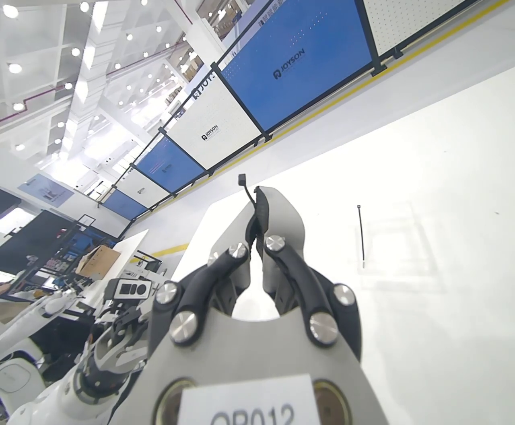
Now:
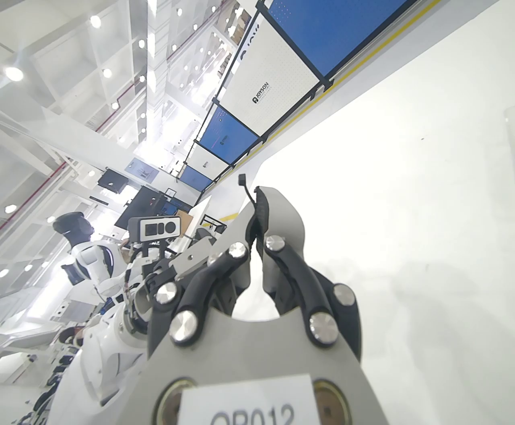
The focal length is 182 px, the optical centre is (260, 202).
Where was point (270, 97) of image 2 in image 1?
[218, 138]
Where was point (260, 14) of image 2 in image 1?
[214, 72]
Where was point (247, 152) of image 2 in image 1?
[192, 183]
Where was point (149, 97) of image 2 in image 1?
[74, 106]
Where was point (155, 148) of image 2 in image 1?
[70, 164]
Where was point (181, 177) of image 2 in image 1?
[105, 202]
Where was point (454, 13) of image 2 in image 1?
[347, 111]
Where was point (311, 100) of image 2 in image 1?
[254, 146]
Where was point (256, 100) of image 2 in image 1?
[205, 138]
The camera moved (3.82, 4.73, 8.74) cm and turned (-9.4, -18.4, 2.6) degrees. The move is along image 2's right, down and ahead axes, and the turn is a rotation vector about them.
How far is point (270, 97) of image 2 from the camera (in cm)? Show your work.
In image 1: (218, 138)
Lens distortion: small
Without the rotation = (218, 138) rotated by (9.4, 18.4, -2.6) degrees = (273, 105)
Shift in y = 105 - 97 = 8 px, too small to triangulate
Depth by eye: about 249.2 cm
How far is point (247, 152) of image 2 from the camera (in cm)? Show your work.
In image 1: (192, 183)
Lens distortion: small
Without the rotation = (192, 183) rotated by (9.4, 18.4, -2.6) degrees = (251, 156)
Shift in x = 251 - 247 = 4 px, too small to triangulate
Depth by eye: about 355.7 cm
